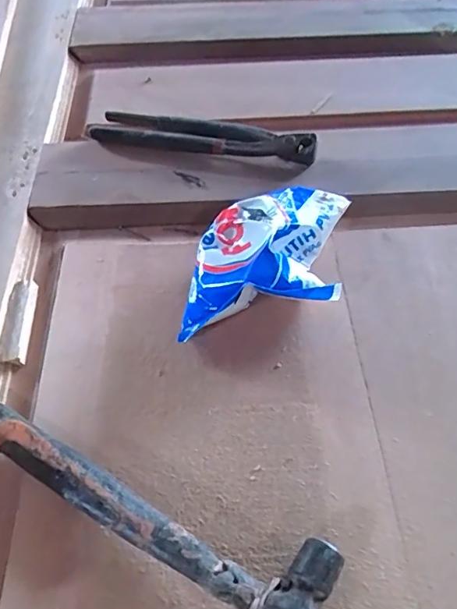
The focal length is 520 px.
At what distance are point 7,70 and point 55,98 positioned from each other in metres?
0.08

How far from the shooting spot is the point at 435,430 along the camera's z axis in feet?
1.14

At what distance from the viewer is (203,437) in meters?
0.35

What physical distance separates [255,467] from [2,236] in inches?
11.52

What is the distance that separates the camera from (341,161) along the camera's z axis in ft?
1.63

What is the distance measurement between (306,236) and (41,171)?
271mm

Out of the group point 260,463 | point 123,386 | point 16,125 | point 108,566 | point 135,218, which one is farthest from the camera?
point 16,125

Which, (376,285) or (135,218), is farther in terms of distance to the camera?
(135,218)

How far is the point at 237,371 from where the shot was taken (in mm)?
379

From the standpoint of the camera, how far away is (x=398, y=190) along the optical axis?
479 millimetres

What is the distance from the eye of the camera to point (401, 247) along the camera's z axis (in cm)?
44.6

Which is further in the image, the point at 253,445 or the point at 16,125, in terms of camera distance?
the point at 16,125

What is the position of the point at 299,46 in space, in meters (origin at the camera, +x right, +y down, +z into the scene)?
(0.086, -0.311, 0.630)

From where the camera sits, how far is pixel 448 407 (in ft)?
1.17

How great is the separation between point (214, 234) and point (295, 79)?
0.29m

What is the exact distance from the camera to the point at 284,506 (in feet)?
1.05

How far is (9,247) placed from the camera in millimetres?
444

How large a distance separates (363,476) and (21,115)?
19.48 inches

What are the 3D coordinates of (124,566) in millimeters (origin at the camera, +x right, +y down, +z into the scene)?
(-61, 154, 303)

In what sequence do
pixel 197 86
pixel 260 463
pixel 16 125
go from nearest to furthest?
pixel 260 463, pixel 16 125, pixel 197 86

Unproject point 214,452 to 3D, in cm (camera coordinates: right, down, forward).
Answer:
(-1.0, 9.8, 34.1)

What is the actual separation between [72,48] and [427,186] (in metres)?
0.46

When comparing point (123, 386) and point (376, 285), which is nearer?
point (123, 386)
